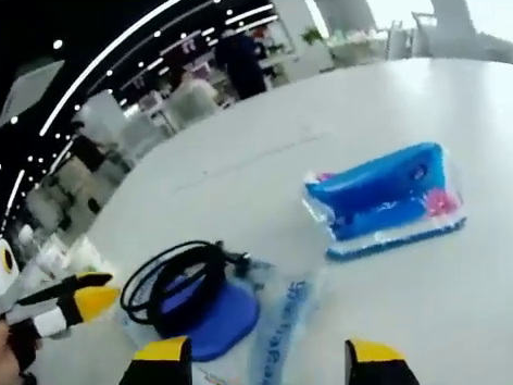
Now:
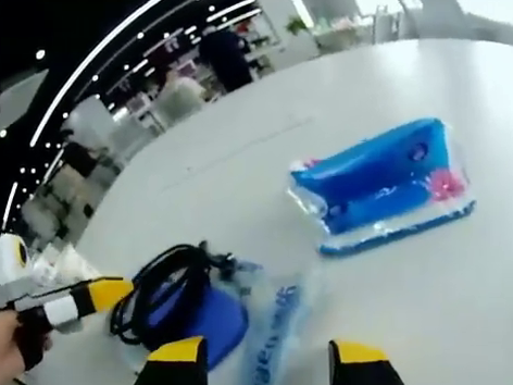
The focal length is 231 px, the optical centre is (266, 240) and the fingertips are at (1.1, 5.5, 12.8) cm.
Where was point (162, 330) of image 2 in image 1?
[174, 317]
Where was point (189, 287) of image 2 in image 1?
[206, 282]
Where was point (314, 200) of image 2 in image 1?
[324, 210]
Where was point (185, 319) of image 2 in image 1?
[199, 310]
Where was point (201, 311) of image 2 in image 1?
[216, 303]
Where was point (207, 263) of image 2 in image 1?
[223, 260]
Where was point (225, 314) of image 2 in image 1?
[238, 306]
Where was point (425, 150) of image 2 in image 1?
[424, 171]
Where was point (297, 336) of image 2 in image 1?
[305, 325]
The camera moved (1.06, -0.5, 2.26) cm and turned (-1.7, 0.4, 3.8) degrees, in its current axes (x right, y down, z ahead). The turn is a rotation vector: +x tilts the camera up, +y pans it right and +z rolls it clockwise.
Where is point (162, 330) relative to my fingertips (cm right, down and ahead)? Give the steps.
Same point in image 1: (174, 317)
Lens distortion: too large to triangulate
Depth by eye: about 15.9 cm
Right of the camera: about -8.2 cm
Down from the camera: about 7.0 cm
Offset = (right, down, depth) - fingertips = (-8.2, 7.0, 15.9) - (1.1, 5.5, 12.8) = (-9.3, 1.5, 3.1) cm
Between the fingers? no
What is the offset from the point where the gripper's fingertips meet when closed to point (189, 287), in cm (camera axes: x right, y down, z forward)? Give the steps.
Same point in image 1: (206, 282)
Lens distortion: too large to triangulate
Depth by eye: about 17.0 cm
Right of the camera: about -6.0 cm
Down from the camera: about 3.6 cm
Offset = (right, down, depth) - fingertips = (-6.0, 3.6, 17.0) - (1.1, 5.5, 12.8) = (-7.1, -1.9, 4.2) cm
Between the fingers? no
